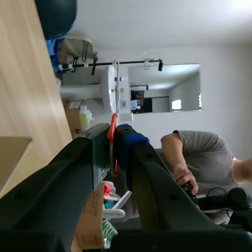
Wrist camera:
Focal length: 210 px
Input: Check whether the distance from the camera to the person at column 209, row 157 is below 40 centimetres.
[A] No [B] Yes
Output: A
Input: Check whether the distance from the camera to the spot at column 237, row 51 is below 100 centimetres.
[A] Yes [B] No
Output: B
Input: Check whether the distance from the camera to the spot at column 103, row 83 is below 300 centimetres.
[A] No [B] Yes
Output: B
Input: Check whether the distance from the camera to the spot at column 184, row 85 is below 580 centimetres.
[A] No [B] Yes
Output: B
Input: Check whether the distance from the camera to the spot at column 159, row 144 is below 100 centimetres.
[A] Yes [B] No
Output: B
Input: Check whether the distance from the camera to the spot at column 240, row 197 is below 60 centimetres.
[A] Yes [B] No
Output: B
